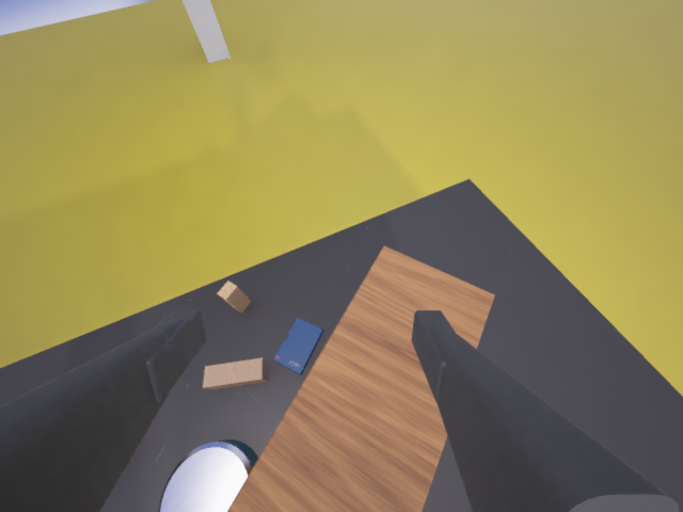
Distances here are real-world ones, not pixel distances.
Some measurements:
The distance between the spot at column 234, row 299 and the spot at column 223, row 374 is 8.3 centimeters.
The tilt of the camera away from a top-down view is 30°.
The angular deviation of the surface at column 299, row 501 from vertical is 90°.
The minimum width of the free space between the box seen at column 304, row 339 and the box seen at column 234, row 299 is 6.9 centimeters.
